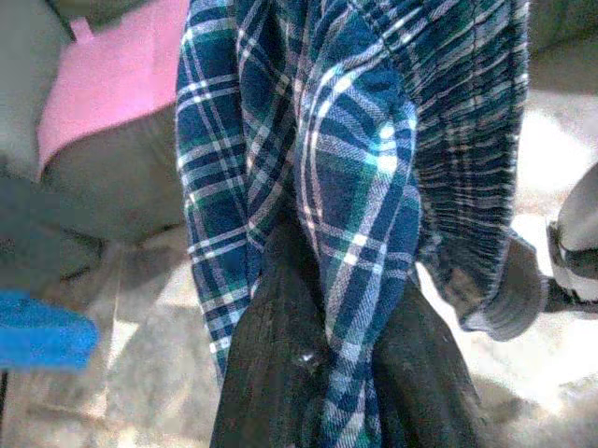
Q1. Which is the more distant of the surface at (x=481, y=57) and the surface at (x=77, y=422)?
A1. surface at (x=77, y=422)

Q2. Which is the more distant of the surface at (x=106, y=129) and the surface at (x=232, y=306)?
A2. surface at (x=106, y=129)

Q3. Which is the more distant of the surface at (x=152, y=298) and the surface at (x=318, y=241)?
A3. surface at (x=152, y=298)

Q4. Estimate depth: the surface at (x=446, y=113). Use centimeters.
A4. 8.2

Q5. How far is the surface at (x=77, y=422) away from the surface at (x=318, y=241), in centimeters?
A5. 118.2

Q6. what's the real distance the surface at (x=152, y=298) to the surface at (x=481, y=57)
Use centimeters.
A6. 107.3

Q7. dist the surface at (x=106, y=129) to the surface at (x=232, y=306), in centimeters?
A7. 67.6

